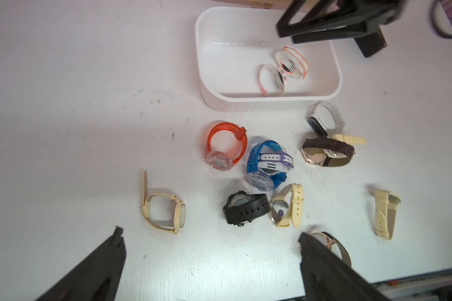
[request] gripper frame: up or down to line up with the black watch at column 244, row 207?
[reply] Down.
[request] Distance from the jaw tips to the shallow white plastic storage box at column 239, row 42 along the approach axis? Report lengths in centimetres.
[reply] 34.9 centimetres.
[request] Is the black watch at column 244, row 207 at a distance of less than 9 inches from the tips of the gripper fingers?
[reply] Yep.
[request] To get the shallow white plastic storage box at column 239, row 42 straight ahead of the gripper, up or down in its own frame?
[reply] Up.
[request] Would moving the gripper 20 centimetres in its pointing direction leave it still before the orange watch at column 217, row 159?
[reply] Nope.
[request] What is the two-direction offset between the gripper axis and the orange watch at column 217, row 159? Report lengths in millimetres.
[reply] Right by 11 millimetres, down by 55 millimetres.
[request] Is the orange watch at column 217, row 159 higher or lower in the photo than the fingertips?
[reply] Higher.
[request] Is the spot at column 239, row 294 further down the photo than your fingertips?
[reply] Yep.
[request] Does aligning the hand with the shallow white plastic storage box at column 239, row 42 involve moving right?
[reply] Yep.
